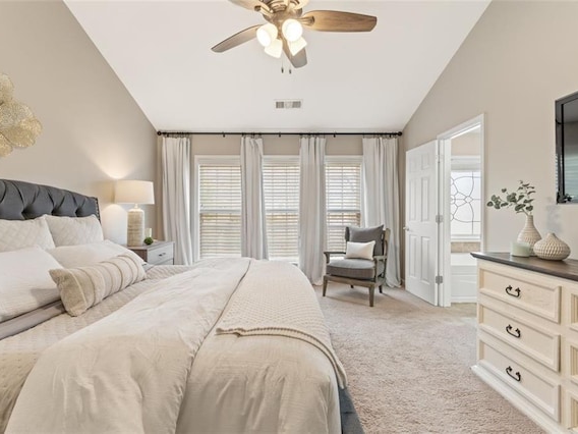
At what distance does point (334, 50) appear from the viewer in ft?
10.8

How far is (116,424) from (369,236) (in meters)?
3.76

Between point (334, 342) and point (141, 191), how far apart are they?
2.64 meters

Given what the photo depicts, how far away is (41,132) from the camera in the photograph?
7.74 feet

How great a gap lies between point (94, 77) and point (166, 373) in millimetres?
3411

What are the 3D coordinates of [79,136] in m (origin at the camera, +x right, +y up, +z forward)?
(-2.11, 0.81, 2.90)

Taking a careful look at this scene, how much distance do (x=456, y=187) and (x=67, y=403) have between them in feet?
17.6

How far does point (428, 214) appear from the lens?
384 centimetres

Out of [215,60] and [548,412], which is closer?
[548,412]

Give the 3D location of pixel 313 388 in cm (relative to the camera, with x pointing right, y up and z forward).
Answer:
(8, -54, 93)

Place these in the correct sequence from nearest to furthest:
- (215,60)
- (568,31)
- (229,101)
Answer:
(568,31) → (215,60) → (229,101)

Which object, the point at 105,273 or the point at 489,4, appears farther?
the point at 489,4

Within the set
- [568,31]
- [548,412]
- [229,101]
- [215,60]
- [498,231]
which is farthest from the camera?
[229,101]

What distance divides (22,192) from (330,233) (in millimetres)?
3814

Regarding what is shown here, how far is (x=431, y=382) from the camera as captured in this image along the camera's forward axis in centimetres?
204

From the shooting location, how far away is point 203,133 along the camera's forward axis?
4669 mm

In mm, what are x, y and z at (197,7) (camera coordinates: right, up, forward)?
(-882, 2020, 2810)

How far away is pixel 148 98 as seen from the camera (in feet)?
12.9

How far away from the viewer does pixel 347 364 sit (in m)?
2.25

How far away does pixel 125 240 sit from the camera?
368 centimetres

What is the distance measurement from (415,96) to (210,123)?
296cm

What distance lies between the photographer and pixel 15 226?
1770 mm

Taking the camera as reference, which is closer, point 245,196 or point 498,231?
point 498,231
